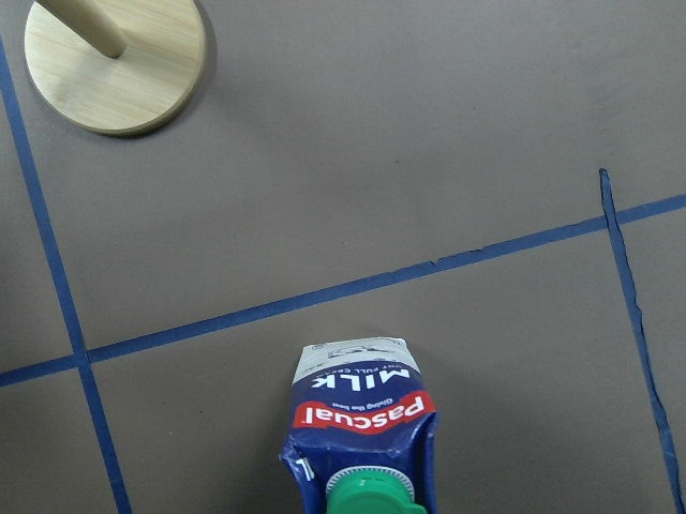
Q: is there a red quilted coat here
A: Nope.
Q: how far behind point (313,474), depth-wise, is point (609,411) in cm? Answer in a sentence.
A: The depth of point (609,411) exceeds that of point (313,474) by 18.7 centimeters.
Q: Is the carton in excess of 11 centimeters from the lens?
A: Yep.
